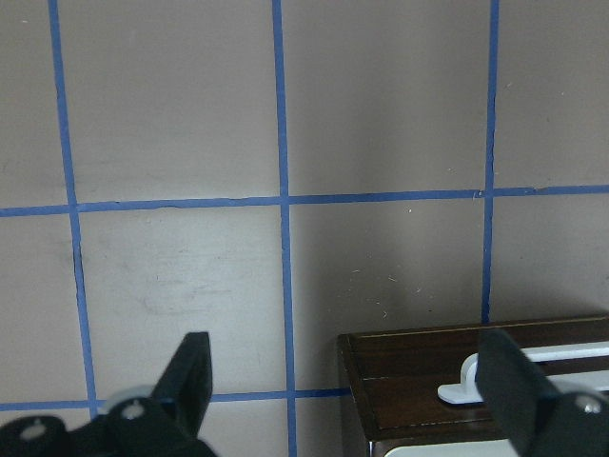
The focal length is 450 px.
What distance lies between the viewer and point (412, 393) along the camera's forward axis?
408mm

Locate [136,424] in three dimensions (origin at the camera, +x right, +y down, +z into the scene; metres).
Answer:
(-0.037, 0.042, 0.094)

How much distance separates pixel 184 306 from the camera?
20.52 inches

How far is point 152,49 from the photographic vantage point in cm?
48.3

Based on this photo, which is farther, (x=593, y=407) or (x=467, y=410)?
(x=467, y=410)

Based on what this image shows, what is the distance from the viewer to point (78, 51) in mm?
480

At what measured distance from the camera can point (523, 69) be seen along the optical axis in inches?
19.79

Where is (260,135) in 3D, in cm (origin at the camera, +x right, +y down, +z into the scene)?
(-5.8, -10.3, 50.0)

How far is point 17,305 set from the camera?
0.513 meters

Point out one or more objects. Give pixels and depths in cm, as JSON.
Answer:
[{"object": "drawer", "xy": [410, 367], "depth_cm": 45.3}]

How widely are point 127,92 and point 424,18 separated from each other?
0.337m

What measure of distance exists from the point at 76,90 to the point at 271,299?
1.039 feet

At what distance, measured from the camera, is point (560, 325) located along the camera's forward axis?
52.1 cm

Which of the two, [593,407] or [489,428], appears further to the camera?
[489,428]

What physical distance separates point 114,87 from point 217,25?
0.430 ft

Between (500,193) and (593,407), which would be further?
(500,193)

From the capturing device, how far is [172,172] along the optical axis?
19.72 inches

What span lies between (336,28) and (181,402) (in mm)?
462
